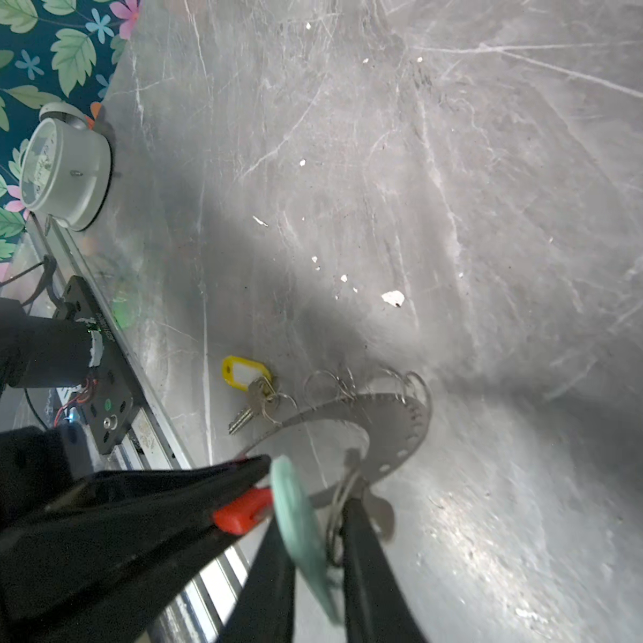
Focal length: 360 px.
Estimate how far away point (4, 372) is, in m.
0.29
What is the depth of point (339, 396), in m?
0.22
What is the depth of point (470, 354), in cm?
18.1
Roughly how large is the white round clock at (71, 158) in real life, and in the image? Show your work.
Actual span: about 13.3 cm
Opposite edges: (49, 216), (88, 116)
Span in the image = sqrt((88 - 49)^2 + (216 - 116)^2) = 107 px
